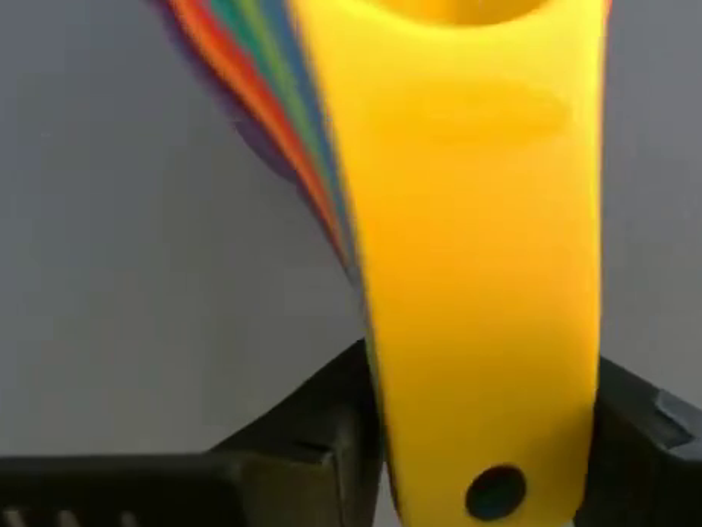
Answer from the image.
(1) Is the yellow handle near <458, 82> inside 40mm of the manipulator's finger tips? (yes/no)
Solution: No.
